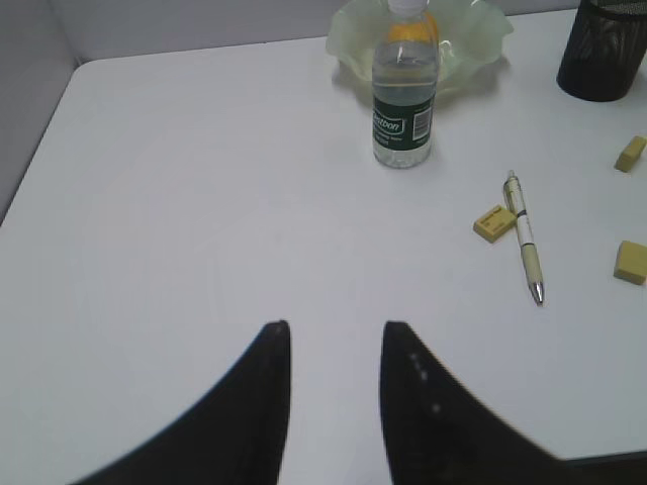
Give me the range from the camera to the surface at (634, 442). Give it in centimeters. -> 32.0 cm
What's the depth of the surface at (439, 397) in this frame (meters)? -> 0.084 m
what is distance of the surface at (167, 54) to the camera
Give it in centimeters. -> 68.7 cm
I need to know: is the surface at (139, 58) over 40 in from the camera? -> no
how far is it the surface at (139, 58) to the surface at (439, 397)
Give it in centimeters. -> 70.9 cm
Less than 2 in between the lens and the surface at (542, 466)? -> no
